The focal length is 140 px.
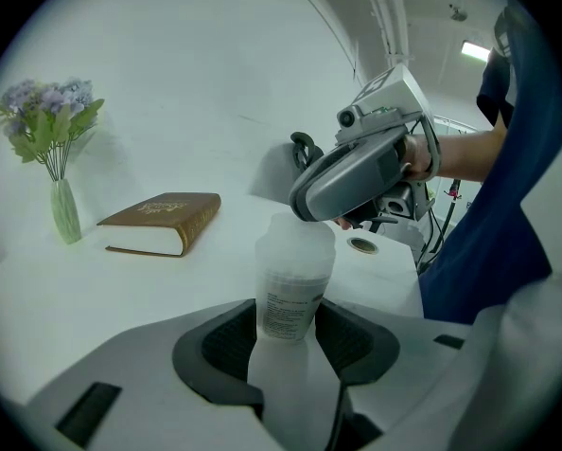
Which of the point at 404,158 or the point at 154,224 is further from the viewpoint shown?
the point at 154,224

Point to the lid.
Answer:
(298, 237)

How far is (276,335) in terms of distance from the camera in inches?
3.31

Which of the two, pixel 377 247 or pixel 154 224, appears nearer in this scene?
pixel 154 224

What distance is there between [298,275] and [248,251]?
16.1 cm

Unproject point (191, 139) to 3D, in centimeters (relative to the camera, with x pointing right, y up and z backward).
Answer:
(-29.0, 27.9, -38.5)

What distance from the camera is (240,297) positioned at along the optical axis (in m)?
0.136

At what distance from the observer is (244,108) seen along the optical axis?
477 millimetres

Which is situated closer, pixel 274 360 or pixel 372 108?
pixel 274 360

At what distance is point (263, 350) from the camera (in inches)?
3.42

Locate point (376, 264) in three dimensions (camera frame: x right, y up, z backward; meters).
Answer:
(0.163, -0.067, -0.211)

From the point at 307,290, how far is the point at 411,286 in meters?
0.211

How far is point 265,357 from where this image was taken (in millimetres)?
81

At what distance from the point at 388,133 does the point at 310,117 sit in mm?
966

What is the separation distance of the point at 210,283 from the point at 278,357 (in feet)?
0.347

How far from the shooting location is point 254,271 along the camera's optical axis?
0.577 feet

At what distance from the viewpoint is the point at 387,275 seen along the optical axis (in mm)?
184

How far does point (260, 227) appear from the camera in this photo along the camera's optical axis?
306mm
